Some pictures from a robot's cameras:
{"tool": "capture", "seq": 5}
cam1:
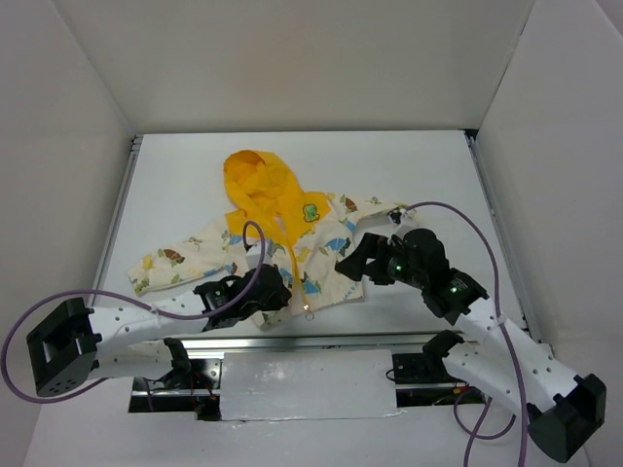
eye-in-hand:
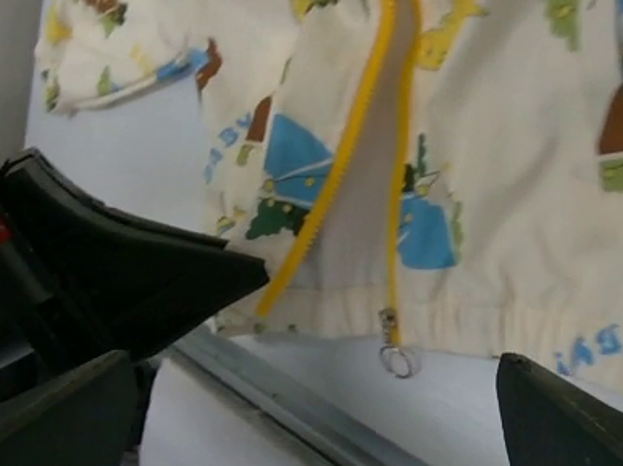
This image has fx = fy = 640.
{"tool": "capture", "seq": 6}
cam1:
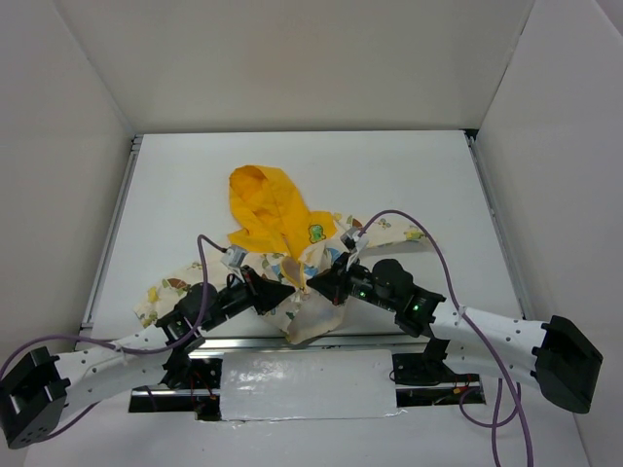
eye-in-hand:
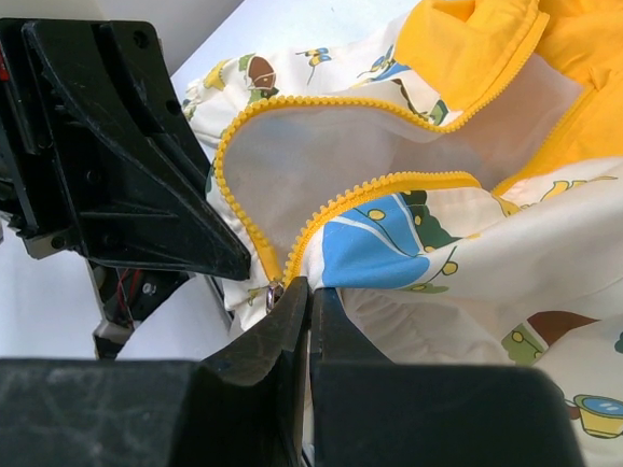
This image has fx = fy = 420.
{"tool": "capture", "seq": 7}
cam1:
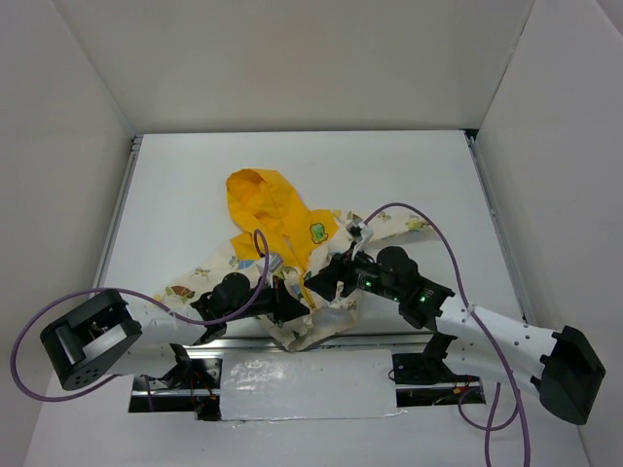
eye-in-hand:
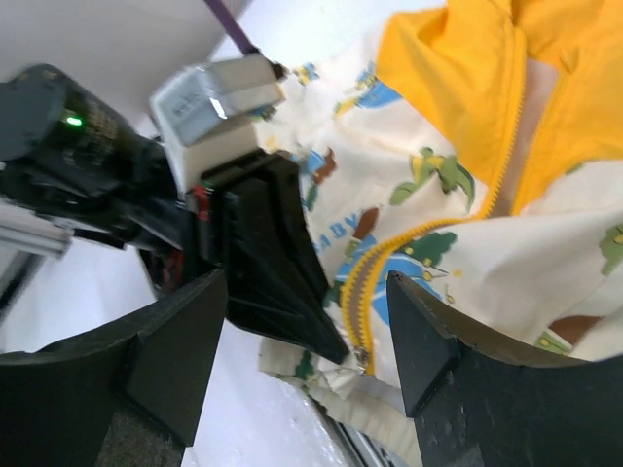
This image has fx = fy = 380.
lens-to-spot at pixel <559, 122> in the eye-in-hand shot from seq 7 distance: 25.8 cm
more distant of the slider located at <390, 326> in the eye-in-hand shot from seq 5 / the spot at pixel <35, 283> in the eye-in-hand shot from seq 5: the slider located at <390, 326> in the eye-in-hand shot from seq 5
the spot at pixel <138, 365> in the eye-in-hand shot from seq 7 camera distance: 7.8 cm
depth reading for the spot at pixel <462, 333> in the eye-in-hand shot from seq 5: 29.6 cm
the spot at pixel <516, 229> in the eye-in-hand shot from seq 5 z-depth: 28.0 cm
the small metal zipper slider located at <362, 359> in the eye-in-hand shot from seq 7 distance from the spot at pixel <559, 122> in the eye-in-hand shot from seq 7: 20.7 cm
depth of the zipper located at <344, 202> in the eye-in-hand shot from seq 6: 15.2 cm
